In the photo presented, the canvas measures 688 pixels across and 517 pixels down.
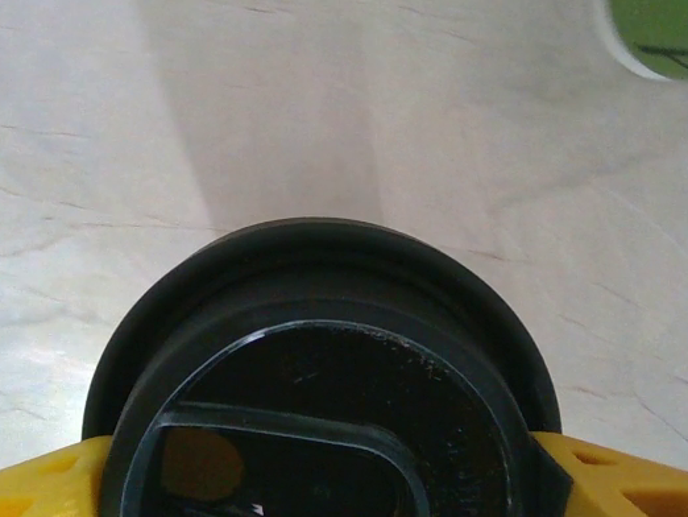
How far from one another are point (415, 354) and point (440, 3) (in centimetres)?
15.2

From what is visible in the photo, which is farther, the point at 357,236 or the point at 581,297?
the point at 581,297

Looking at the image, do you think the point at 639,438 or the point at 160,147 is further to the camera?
the point at 639,438

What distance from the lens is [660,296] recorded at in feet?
0.685

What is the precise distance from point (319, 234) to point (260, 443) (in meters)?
0.037

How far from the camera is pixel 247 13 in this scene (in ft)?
0.605

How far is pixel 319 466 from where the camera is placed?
8.6 cm

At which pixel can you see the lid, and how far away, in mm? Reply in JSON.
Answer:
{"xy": [323, 388], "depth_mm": 81}

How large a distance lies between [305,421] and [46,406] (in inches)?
6.73

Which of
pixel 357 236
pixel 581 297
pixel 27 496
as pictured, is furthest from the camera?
pixel 581 297

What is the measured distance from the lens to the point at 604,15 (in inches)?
7.27

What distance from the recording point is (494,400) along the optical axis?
8.1 centimetres

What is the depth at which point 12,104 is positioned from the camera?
7.25 inches

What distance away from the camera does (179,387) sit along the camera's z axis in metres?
0.075

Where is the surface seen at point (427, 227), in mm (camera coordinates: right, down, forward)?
(32, -12, 200)

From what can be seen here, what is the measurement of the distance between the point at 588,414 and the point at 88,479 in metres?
0.200

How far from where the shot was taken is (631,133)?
0.199m

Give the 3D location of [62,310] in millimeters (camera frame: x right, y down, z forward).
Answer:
(-110, 20, 196)
